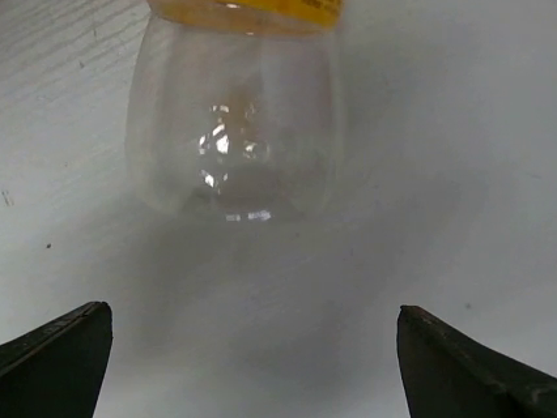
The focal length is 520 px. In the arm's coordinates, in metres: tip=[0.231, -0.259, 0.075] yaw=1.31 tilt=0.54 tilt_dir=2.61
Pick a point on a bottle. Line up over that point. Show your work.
Bottle: pixel (234, 128)
Spot straight below the gripper: (234, 242)
Gap right in the image ≈ 0.001 m
Gap up in the image ≈ 0.045 m
Image right, in the arm's axes = (cos(yaw), sin(yaw)) = (cos(1.31), sin(1.31)) = (0.258, 0.966)
Image up, in the arm's axes = (-sin(yaw), cos(yaw)) = (-0.966, 0.258)
Move = gap right × image right + gap up × image up = 0.001 × (0.258, 0.966) + 0.045 × (-0.966, 0.258) = (-0.043, 0.013) m
New position = tip + move = (0.231, -0.259) + (-0.043, 0.013) = (0.188, -0.246) m
Distance to move = √((-0.043)² + 0.013²) = 0.045 m
Lined up before moving (within 0.02 m)? 0.045 ≥ 0.02, so no
